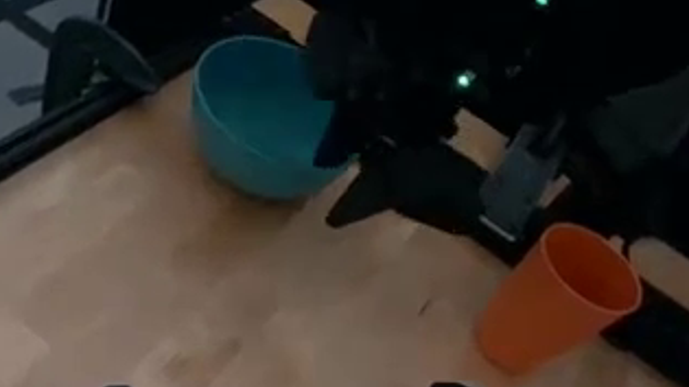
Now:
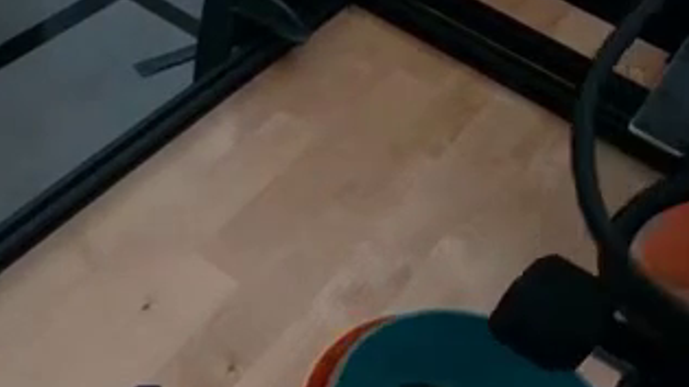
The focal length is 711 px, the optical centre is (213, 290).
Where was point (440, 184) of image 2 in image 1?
[280, 253]
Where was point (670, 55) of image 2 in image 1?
[508, 141]
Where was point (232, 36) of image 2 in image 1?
[82, 77]
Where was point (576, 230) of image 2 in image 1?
[410, 309]
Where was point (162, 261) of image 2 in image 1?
out of view
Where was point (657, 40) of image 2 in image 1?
[499, 126]
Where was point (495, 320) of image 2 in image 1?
moved
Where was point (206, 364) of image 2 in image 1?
out of view
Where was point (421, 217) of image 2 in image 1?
[256, 286]
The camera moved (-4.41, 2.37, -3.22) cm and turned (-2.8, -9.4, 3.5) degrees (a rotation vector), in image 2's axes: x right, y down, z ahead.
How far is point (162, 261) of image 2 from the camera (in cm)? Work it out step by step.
Match in image 1: out of view, so can't triangulate
Estimated depth ~ 49.6 cm
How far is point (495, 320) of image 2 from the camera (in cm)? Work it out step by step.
Match in image 1: it moved, so can't triangulate
Estimated depth ~ 30.1 cm
